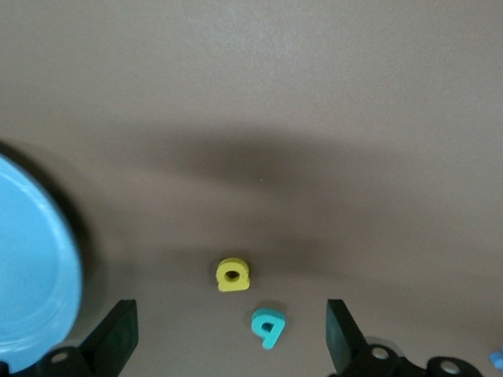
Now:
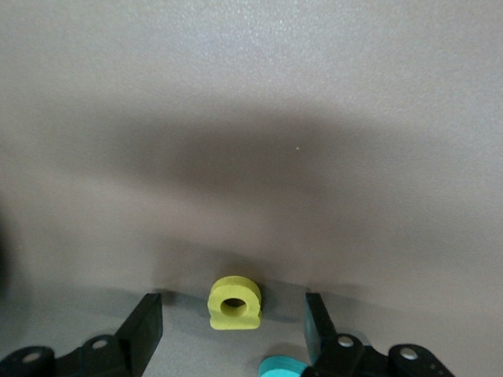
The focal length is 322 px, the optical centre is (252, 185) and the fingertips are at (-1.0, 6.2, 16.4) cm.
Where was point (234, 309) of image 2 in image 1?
[232, 278]
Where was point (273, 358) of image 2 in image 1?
[260, 310]
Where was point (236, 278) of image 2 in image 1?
[233, 259]
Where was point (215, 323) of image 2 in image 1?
[221, 287]
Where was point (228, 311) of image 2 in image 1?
[229, 279]
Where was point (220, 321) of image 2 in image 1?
[224, 286]
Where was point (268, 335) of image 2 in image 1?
[256, 294]
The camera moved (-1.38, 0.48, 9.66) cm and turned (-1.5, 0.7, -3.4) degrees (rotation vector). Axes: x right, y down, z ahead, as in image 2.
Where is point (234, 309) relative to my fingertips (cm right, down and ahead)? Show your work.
Same point in image 1: (232, 278)
Lens distortion: small
Without the rotation = (232, 278) rotated by (1.5, -0.7, 3.4) degrees = (223, 268)
Disparity in y = 268 - 309 = -41 px
Pixels from centre = 268 - 185 = 83 px
Depth = (focal length * move down - pixels from centre * move ahead) / disparity = (322 * 0.48 - 83 * 9.66) / (-41) = (154.56 - 801.78) / (-41) = -647.22 / (-41) = 15.8 cm
Right of the camera = (x - centre x) * depth / focal length = (234 - 252) * 15.8 / 322 = -0.9 cm
Down from the camera = (y - centre y) * depth / focal length = (309 - 185) * 15.8 / 322 = 6.1 cm
Offset = (right, down, depth) - fingertips = (-0.9, 6.1, 15.8) - (-1.0, 6.2, 16.4) = (0.1, -0.1, -0.6) cm
Is that point where the fingertips would close? yes
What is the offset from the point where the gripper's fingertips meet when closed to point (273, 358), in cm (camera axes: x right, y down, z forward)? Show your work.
Same point in image 1: (260, 310)
Lens distortion: small
Without the rotation = (260, 310) rotated by (1.5, -0.7, 3.4) degrees = (249, 301)
Disparity in y = 301 - 358 = -57 px
Pixels from centre = 301 - 185 = 116 px
Depth = (focal length * move down - pixels from centre * move ahead) / disparity = (322 * 0.48 - 116 * 9.66) / (-57) = (154.56 - 1120.56) / (-57) = -966 / (-57) = 16.9 cm
Right of the camera = (x - centre x) * depth / focal length = (273 - 252) * 16.9 / 322 = 1.1 cm
Down from the camera = (y - centre y) * depth / focal length = (358 - 185) * 16.9 / 322 = 9.1 cm
Offset = (right, down, depth) - fingertips = (1.1, 9.1, 16.9) - (-1.0, 6.2, 16.4) = (2.1, 2.9, 0.5) cm
Is that point where the fingertips would close? no
